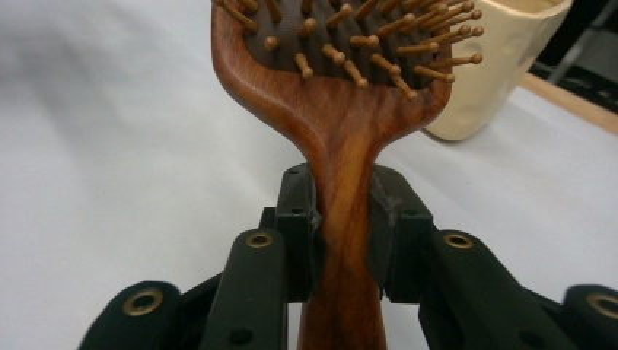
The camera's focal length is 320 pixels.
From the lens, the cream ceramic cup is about 196 millimeters away.
